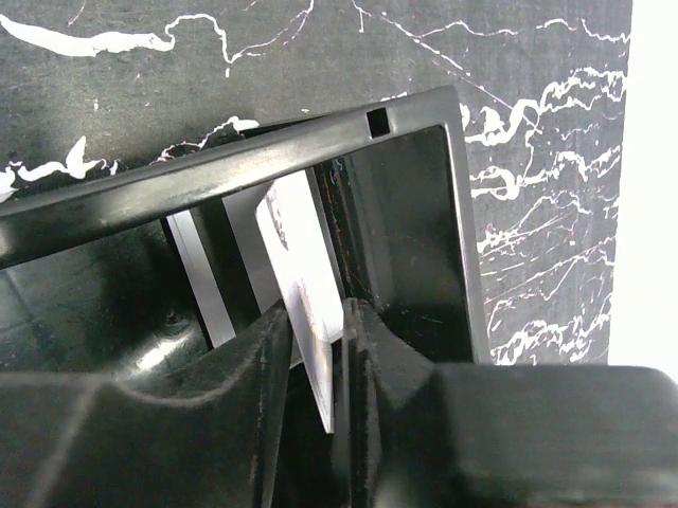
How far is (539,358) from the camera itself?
0.35m

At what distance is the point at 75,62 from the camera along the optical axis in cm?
13.2

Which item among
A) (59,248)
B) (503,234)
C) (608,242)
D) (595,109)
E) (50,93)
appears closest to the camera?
(59,248)

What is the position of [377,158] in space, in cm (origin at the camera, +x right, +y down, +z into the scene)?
(1.4, -3.6, 15.0)

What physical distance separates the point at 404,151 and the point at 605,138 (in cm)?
30.7

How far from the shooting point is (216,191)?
87 millimetres

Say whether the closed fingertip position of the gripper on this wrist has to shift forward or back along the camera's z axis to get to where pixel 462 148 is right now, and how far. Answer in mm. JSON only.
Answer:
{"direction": "back", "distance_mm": 20}

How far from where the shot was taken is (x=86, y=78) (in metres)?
0.14

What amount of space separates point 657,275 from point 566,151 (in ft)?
0.62

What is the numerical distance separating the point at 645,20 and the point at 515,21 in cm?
18.7

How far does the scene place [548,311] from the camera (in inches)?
13.55

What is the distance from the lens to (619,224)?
0.40 metres

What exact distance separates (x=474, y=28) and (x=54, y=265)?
0.787 ft

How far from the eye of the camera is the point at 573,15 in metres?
0.29

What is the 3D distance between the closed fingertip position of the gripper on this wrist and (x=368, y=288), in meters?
0.05

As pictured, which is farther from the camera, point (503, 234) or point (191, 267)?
point (503, 234)

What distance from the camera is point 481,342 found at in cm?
15.4

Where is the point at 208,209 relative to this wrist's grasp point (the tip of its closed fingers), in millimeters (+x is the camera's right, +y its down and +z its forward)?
(-41, -35, 7)

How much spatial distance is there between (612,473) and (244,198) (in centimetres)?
15.2

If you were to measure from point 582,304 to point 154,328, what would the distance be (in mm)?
369

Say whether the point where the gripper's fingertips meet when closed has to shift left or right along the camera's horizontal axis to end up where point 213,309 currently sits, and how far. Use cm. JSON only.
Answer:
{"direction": "left", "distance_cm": 4.3}

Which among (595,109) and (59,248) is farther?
(595,109)

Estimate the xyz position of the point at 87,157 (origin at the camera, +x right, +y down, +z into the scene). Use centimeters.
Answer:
(-8.5, -3.4, 13.8)

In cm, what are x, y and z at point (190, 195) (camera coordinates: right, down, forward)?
(-3.0, -1.3, 8.3)

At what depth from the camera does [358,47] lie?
194 mm

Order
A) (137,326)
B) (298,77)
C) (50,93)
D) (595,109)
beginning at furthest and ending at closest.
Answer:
(595,109) → (298,77) → (137,326) → (50,93)

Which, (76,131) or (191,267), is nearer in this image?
(76,131)
